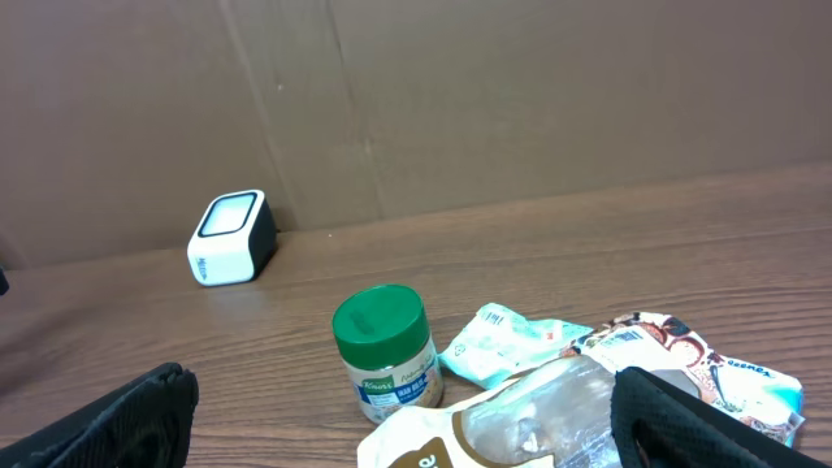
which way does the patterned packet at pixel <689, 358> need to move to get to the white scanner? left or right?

Left

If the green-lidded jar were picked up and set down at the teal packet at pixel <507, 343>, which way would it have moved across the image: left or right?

Right

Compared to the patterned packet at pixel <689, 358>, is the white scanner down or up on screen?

Up

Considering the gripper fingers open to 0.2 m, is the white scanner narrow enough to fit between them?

Yes

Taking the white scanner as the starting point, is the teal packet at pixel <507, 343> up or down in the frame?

Down

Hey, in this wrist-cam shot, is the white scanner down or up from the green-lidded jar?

Up

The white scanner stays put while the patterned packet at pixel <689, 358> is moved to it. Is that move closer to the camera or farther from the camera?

Farther

